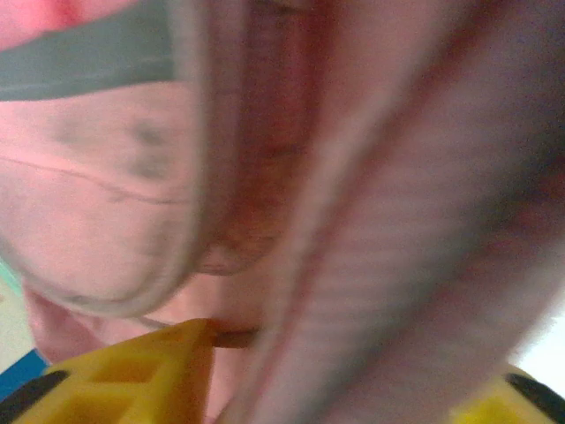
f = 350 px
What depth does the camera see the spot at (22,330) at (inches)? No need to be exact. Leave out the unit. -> 26
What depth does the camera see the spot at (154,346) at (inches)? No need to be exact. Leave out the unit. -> 3
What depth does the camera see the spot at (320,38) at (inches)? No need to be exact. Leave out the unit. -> 3
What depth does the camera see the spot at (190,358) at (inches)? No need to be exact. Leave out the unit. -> 3
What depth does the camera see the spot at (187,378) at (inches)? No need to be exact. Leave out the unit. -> 3
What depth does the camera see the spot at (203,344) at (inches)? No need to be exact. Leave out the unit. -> 3
